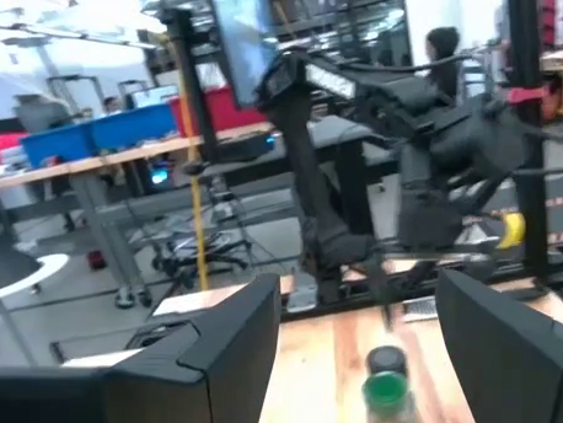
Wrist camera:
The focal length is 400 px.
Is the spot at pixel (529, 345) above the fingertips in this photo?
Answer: No.
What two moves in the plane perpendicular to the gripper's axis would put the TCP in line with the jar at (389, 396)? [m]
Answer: Shift 0.045 metres to the right and 0.218 metres down.
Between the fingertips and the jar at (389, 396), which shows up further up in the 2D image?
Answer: In the 2D image, the fingertips appear further up.
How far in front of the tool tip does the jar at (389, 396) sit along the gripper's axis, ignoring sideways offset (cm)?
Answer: About 18.8 centimetres.
